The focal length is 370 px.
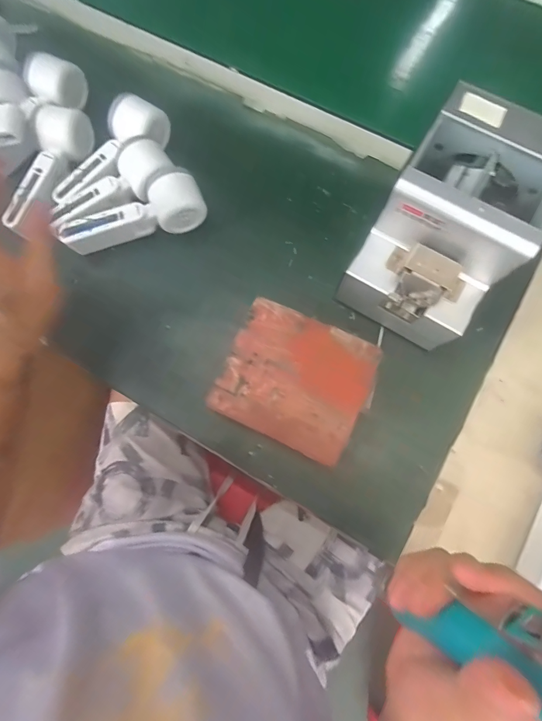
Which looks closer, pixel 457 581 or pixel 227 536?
pixel 457 581

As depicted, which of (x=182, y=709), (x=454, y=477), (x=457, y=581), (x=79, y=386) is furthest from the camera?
(x=79, y=386)

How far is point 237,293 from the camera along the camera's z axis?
1.590ft

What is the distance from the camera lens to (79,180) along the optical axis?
42.0cm

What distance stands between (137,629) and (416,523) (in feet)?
0.906

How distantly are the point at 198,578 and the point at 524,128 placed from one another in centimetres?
52.9

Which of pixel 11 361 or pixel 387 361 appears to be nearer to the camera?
pixel 11 361

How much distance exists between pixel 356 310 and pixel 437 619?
0.944ft

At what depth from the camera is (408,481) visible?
405mm

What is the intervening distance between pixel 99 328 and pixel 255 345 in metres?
0.197

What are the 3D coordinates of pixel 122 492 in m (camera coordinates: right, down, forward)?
(-0.210, 0.185, 0.526)

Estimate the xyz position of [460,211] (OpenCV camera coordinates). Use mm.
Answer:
(153, -122, 303)

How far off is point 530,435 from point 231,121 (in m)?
0.503

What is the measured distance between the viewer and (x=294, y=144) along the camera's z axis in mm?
465

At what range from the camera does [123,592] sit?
0.360m

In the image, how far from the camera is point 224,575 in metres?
0.435

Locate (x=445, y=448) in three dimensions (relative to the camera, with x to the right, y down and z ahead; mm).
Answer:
(184, 92, 408)

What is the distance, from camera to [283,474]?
407 mm

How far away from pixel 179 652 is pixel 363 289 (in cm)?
37.1

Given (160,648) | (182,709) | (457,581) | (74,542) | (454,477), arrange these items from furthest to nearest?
(74,542)
(454,477)
(160,648)
(182,709)
(457,581)

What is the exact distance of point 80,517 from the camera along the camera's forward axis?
1.827 feet

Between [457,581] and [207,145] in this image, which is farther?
[207,145]

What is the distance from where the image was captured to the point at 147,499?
0.534 m
